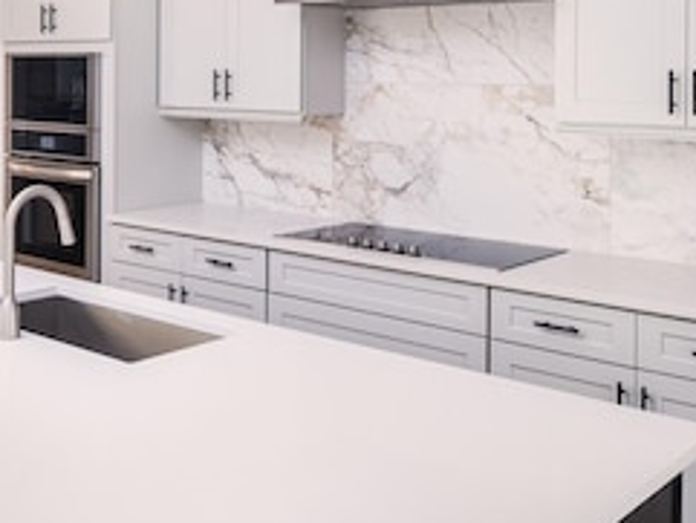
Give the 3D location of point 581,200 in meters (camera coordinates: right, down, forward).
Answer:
(0.79, -0.22, 3.86)

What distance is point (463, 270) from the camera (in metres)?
3.44

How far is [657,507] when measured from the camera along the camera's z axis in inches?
74.6

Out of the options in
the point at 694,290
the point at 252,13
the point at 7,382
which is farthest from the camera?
the point at 252,13

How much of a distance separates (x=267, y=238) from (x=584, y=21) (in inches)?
52.4

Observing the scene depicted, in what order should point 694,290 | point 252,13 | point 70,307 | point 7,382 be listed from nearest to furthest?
point 7,382 → point 70,307 → point 694,290 → point 252,13

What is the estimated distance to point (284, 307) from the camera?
12.7 ft

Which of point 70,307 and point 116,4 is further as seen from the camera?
point 116,4

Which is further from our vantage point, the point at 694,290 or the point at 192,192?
the point at 192,192

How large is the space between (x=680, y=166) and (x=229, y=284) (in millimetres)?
1611

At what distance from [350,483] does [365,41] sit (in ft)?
9.61

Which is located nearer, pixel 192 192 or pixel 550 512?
pixel 550 512

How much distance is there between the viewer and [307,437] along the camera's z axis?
1780 millimetres

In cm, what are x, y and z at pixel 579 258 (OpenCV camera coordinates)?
(75, -2, 375)

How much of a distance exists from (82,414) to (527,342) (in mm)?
1818

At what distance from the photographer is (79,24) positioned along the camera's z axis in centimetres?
435

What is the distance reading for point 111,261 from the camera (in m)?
4.41

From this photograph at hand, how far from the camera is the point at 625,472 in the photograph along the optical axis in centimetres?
173

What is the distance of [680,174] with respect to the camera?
12.0 feet

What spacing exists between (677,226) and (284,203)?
63.7 inches

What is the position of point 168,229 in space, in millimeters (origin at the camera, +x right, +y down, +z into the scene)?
(-716, -124, 4172)

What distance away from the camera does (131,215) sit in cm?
441

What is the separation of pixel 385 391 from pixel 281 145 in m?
2.65
